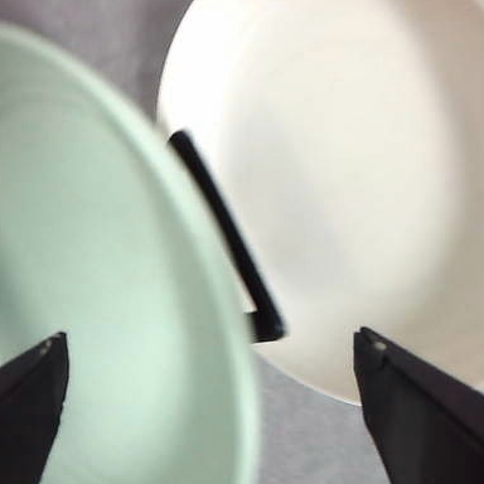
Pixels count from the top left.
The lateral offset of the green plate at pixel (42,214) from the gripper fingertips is 64 millimeters to the left.
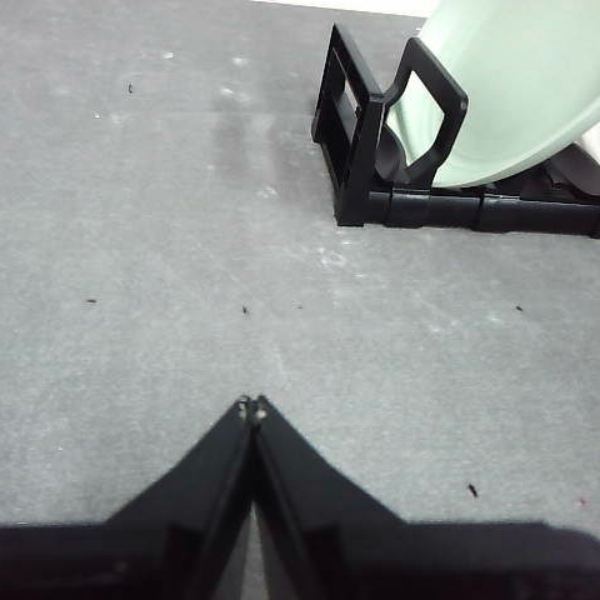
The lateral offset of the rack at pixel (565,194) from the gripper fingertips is 207 millimeters to the right.
